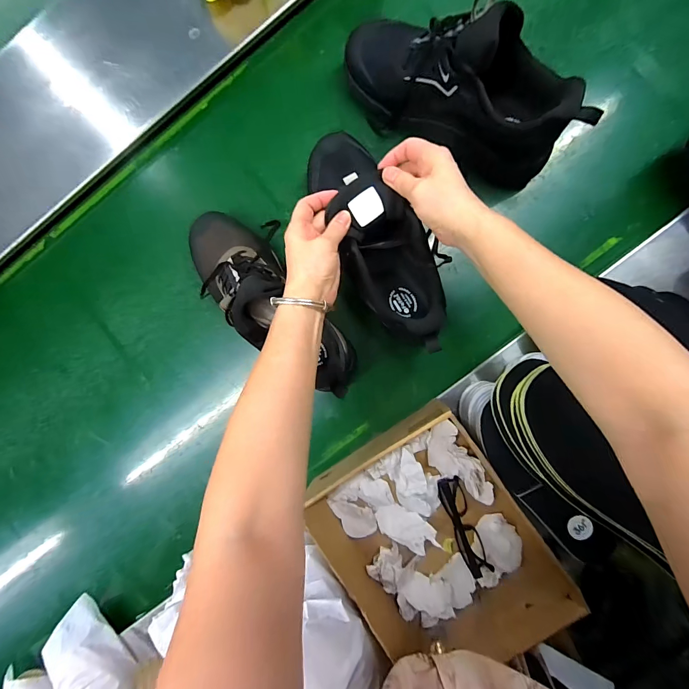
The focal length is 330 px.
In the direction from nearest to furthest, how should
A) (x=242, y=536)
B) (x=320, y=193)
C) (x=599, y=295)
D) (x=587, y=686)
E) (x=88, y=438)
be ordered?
1. (x=242, y=536)
2. (x=599, y=295)
3. (x=320, y=193)
4. (x=88, y=438)
5. (x=587, y=686)

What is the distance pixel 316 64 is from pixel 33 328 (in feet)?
1.982

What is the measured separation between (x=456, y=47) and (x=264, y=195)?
11.63 inches

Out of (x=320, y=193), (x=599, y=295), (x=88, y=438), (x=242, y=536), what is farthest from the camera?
(x=88, y=438)

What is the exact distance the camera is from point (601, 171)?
1.532 feet

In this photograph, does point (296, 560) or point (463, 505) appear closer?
point (296, 560)

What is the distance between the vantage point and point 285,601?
21.8cm

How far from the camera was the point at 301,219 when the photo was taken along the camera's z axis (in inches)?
14.00

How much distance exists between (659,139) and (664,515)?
0.523 meters

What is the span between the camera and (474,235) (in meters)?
0.306

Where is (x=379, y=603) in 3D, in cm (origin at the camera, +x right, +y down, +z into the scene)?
(4.8, 34.9, 45.0)

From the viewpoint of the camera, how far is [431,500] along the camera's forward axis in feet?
1.505

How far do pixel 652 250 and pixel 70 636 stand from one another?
978 mm

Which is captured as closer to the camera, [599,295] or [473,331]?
[599,295]

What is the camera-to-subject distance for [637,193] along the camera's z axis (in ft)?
1.505

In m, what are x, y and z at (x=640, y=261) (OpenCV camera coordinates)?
(0.396, -0.112, 0.448)

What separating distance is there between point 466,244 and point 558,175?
0.288 meters

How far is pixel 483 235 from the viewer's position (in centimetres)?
30.0

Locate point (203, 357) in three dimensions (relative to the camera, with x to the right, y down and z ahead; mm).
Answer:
(-227, 21, 537)

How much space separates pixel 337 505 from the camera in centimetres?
46.6

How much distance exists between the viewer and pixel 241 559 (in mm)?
216

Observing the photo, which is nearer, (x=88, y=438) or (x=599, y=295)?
(x=599, y=295)

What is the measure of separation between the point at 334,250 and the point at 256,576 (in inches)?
11.12
